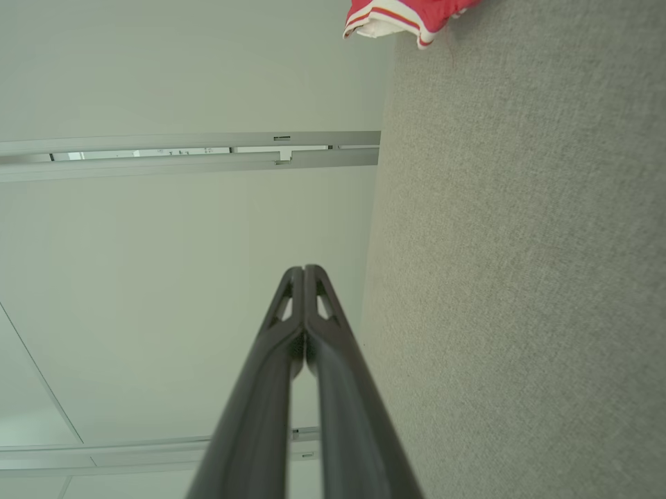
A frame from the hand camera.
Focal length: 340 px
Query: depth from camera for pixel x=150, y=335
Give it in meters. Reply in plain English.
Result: It's 0.888 m away.
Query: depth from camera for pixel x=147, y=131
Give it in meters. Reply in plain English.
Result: It's 0.659 m away.
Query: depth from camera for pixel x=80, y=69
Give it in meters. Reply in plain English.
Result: It's 0.581 m away.
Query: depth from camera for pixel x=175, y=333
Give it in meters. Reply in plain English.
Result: It's 0.903 m away.
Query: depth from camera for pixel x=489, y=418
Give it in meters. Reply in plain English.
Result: It's 0.232 m away.
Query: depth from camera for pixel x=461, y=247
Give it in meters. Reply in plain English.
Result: It's 0.248 m away.
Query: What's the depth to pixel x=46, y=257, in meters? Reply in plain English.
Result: Roughly 0.722 m from the viewpoint.
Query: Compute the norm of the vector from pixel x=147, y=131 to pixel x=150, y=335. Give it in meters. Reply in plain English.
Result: Approximately 0.543 m.
